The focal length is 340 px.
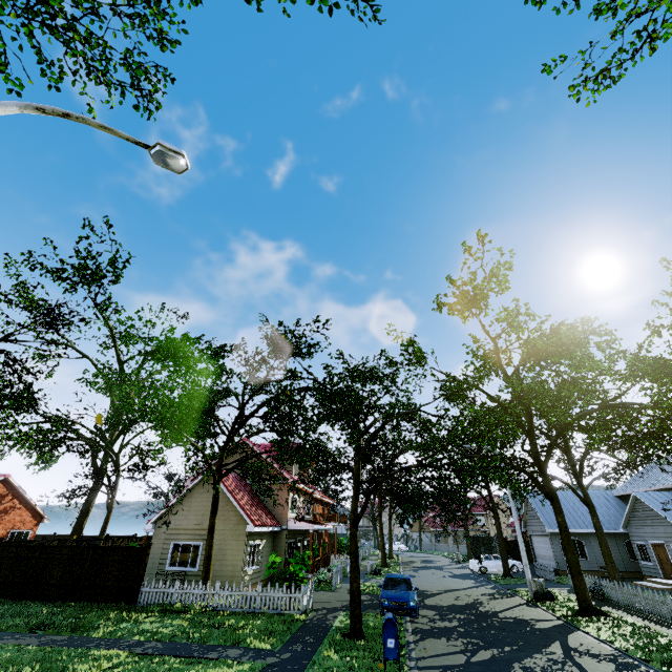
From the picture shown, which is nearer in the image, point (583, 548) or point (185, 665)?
point (185, 665)

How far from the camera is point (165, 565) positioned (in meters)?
19.5

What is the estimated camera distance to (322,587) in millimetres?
21250

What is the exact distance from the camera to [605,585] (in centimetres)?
1880

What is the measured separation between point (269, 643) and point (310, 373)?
33.0 ft

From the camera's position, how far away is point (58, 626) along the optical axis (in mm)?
12484

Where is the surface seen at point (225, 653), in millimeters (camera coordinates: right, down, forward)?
(-3379, 9689, 10250)

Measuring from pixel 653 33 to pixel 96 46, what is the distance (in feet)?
65.4

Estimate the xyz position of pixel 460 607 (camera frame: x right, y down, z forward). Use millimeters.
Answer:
(6428, 14023, 17359)

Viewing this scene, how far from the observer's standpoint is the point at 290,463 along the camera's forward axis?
45.7 feet

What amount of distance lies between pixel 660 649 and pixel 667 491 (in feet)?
65.7

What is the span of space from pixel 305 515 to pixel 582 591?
64.8ft

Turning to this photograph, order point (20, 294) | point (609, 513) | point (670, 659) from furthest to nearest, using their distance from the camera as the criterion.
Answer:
point (609, 513)
point (20, 294)
point (670, 659)

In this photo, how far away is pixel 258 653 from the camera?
34.1 ft

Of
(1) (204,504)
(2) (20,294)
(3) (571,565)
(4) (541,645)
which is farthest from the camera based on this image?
(2) (20,294)

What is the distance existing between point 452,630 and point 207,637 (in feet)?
30.6

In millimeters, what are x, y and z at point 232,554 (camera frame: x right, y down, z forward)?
(-5935, 12563, 19281)

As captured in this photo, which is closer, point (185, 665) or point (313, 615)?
point (185, 665)

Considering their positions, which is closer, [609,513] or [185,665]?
[185,665]

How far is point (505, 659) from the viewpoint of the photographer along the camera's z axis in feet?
34.0

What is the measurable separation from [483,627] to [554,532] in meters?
20.7

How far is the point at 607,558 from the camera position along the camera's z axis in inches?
851

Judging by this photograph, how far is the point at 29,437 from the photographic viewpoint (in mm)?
25844
